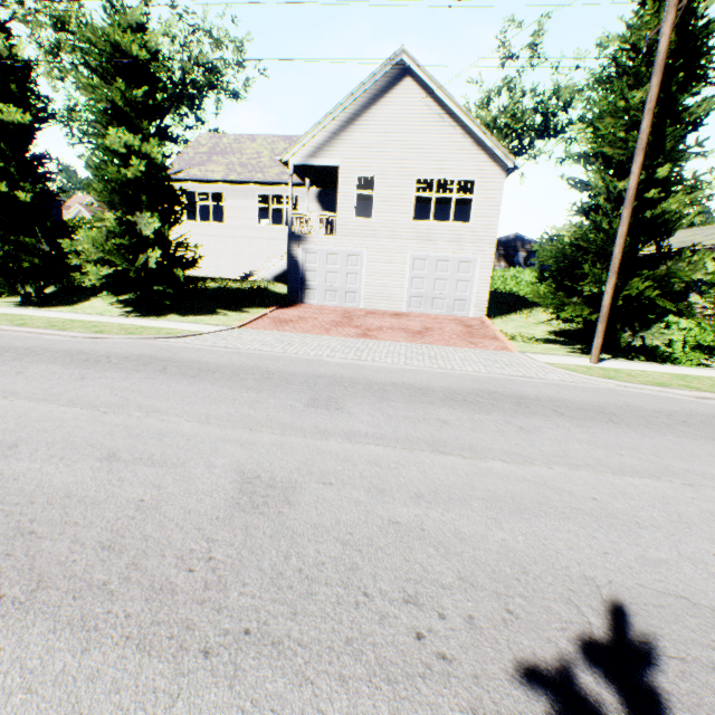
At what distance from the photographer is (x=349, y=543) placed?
10.3 ft

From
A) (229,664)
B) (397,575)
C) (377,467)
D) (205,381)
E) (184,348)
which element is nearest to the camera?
(229,664)

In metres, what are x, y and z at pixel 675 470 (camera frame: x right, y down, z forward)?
(4.24, 1.51, 4.77)

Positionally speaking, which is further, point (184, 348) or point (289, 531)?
point (184, 348)

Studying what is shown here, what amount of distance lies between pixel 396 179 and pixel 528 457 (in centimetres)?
1553

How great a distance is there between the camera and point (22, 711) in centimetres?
186

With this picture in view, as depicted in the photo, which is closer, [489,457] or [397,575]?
[397,575]

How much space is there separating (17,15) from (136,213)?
929 centimetres

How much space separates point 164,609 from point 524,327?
17.4 meters

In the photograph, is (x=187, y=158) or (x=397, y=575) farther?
(x=187, y=158)

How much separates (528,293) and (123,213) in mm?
23695

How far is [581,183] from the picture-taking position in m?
11.9

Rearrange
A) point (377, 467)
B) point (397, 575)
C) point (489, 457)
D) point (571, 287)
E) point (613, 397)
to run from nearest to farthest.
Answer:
point (397, 575) → point (377, 467) → point (489, 457) → point (613, 397) → point (571, 287)

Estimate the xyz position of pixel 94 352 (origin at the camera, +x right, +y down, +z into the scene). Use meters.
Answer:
(-6.39, -0.12, 8.68)

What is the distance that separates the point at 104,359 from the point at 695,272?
1592 centimetres

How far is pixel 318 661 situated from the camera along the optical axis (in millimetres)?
2180

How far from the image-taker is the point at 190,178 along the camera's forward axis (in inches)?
906

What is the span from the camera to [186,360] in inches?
336

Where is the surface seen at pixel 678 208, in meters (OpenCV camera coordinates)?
(9.22, -4.28, 10.26)

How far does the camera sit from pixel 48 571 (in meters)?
2.68

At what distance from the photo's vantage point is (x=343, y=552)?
119 inches

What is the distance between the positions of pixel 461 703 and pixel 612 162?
1495 centimetres

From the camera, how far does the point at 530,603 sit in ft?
8.74
